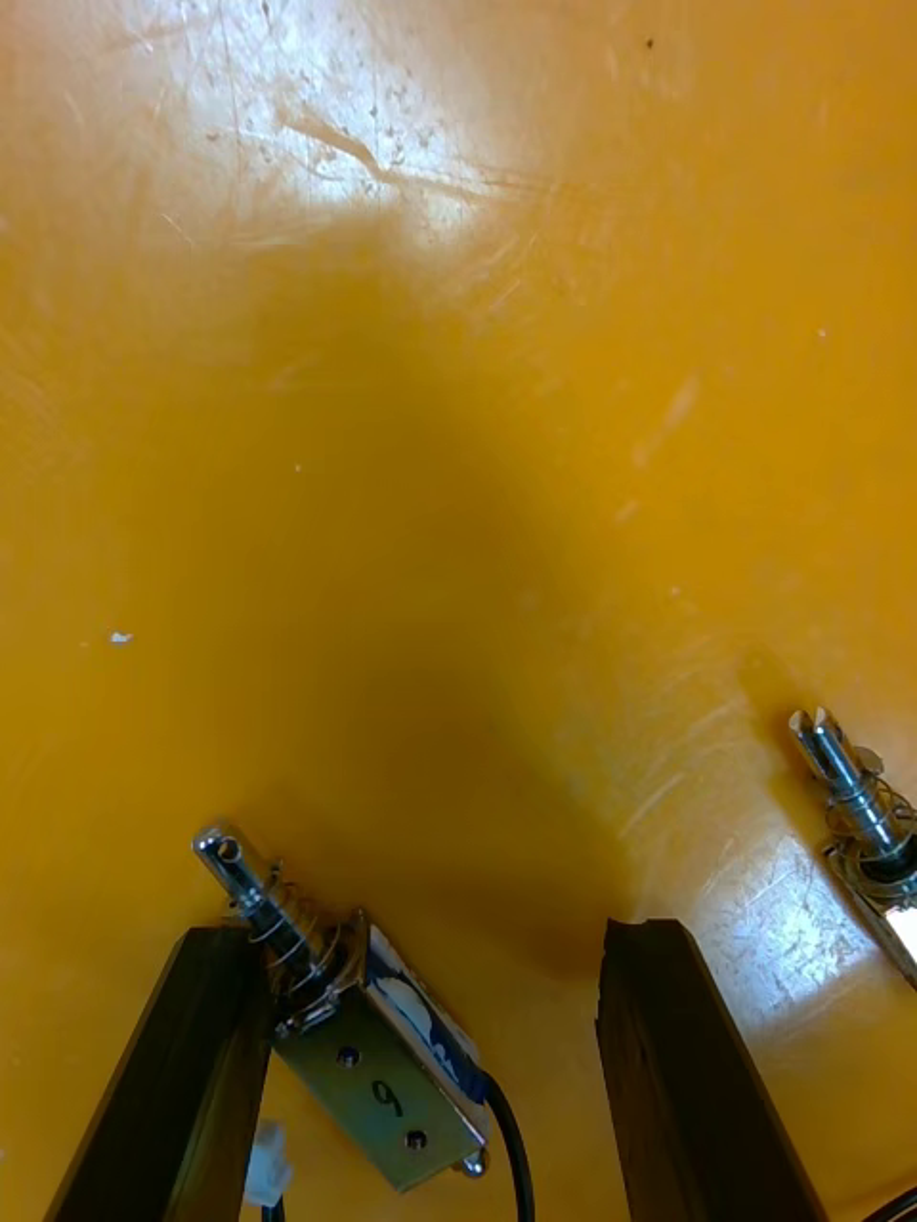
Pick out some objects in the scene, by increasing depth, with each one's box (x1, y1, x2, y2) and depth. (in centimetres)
- metal solenoid: [193, 823, 489, 1190]; 8.7 cm
- metal solenoid: [789, 708, 917, 987]; 9.7 cm

